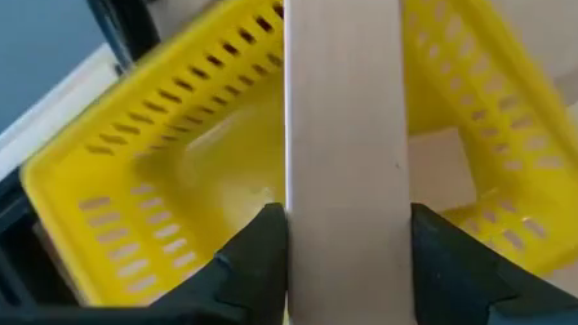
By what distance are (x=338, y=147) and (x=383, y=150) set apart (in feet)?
0.033

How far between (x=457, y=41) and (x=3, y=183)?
20.5 centimetres

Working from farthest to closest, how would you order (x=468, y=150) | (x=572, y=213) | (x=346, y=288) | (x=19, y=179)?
(x=19, y=179) → (x=468, y=150) → (x=572, y=213) → (x=346, y=288)

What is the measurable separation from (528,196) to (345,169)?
0.313 feet

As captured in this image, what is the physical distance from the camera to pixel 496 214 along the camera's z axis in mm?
156

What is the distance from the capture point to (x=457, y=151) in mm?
156

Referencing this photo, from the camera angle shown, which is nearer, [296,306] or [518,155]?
[296,306]

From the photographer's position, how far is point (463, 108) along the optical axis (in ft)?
0.506

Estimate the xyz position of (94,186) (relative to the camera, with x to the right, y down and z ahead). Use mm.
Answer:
(-76, 9, 168)

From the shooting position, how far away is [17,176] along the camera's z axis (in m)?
0.199

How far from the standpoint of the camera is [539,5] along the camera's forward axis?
156mm

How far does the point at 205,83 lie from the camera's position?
15.8cm

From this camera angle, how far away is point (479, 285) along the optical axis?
0.066 metres

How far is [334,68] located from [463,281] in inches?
2.08

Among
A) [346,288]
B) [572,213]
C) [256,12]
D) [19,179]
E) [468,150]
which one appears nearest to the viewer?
[346,288]

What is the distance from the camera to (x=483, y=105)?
141 mm

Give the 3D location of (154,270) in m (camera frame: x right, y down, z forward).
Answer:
(-0.055, 0.044, 0.174)

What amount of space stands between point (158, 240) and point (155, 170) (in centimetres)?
3.1

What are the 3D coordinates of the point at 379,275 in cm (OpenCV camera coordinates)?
(2.0, 2.4, 9.0)

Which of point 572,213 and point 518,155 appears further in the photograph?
point 518,155

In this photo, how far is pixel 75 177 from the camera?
0.160 m

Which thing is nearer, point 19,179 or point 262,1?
point 262,1

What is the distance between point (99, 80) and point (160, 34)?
0.037 metres
